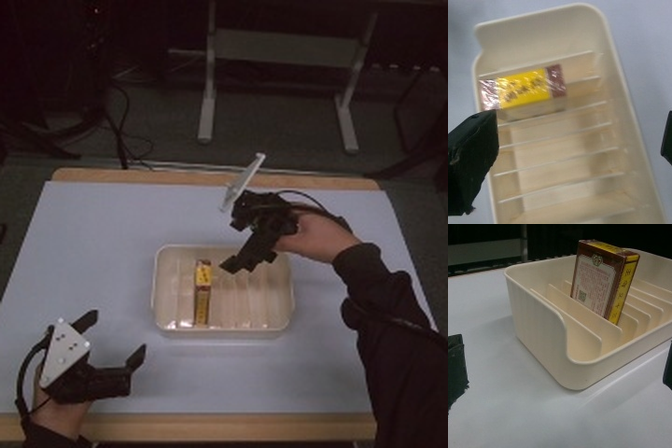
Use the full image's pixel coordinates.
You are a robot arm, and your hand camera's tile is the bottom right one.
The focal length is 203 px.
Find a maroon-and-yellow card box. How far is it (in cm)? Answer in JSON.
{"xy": [602, 275], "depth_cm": 21.0}
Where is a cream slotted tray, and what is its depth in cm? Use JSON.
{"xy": [572, 359], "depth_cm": 17.5}
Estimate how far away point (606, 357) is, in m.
0.18
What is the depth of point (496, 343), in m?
0.27
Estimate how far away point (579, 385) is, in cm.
20.1
